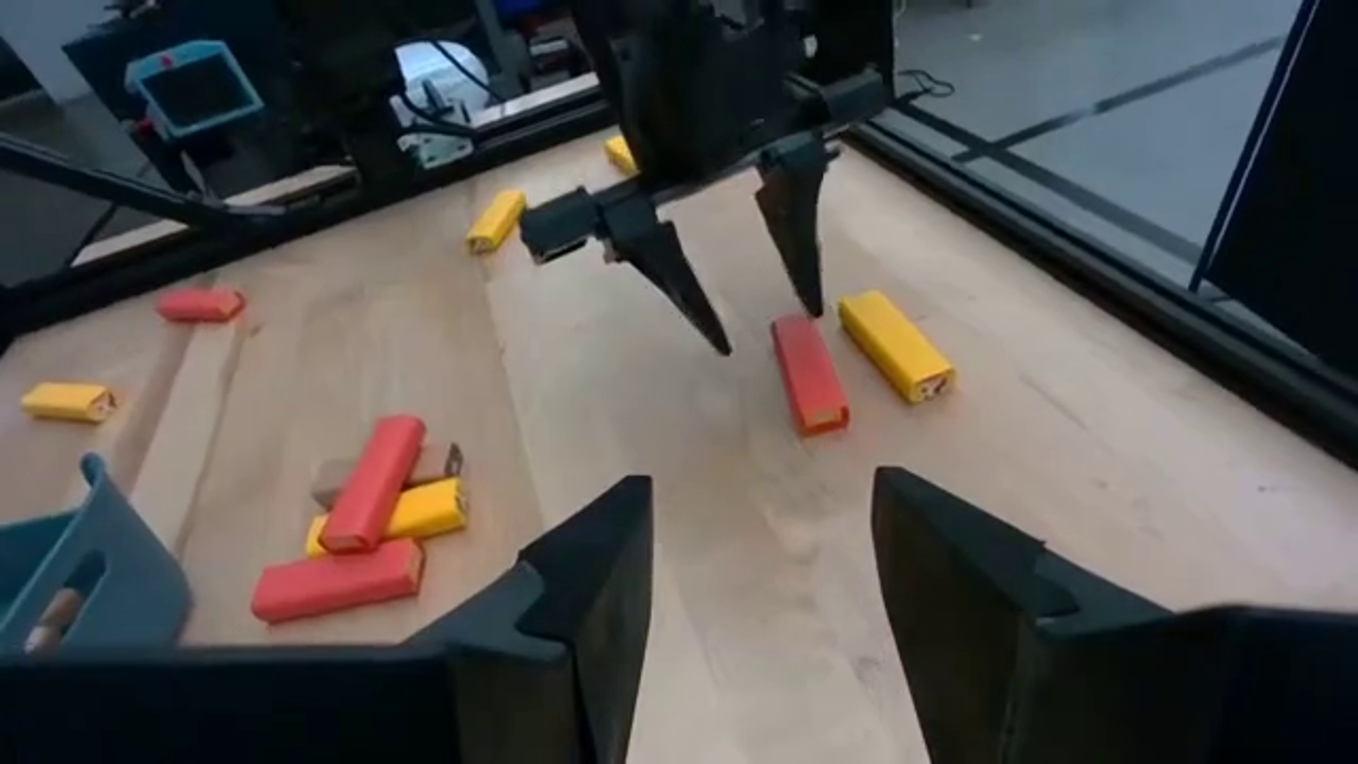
(1) With fingers that open to 2.4 in, is the red block near column 817, row 402 narrow enough for the gripper to close around it? Write 1 for yes and 0 for no.
Solution: 1
(2) what move in the camera's directions, left/right, up/down and forward/back, gets the red block near column 817, row 402 to where the yellow block near column 921, row 374 is?
Solution: right by 1.8 in / up by 0.5 in / back by 0.2 in
(3) Is a finger opening of 0.47 in wide enough for the yellow block near column 921, row 374? Write 1 for yes and 0 for no.
Solution: 0
